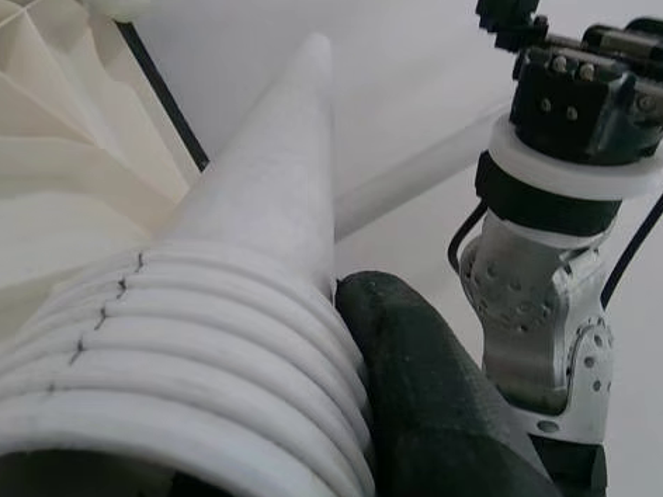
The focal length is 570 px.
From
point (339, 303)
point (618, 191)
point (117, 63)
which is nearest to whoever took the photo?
point (339, 303)

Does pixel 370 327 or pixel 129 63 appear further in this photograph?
pixel 129 63

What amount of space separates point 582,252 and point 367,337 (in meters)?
0.197

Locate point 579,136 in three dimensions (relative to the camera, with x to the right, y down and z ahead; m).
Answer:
(0.085, -0.039, 0.203)

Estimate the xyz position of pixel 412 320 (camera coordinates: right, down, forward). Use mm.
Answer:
(11, 10, 76)

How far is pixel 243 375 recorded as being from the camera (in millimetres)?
71

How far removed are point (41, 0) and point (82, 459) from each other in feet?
1.338

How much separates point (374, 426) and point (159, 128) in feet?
1.429

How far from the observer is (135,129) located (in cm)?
42.8

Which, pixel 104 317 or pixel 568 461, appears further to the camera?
pixel 568 461

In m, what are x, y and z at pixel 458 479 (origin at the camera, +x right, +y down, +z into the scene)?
(0.015, 0.027, 0.068)

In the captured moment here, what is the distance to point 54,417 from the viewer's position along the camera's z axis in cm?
6.1

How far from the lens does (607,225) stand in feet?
0.766

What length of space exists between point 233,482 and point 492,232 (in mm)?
214

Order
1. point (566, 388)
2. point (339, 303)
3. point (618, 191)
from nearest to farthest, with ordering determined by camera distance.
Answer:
point (339, 303) → point (618, 191) → point (566, 388)

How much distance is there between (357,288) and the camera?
89 mm

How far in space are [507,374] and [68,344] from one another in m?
0.263

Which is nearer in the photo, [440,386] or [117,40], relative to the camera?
[440,386]

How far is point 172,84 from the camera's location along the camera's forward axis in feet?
2.214

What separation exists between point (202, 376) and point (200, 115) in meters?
0.658

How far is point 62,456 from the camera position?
83 mm

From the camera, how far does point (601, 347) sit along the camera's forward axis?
27.7cm

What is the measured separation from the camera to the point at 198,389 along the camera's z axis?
6.7 cm
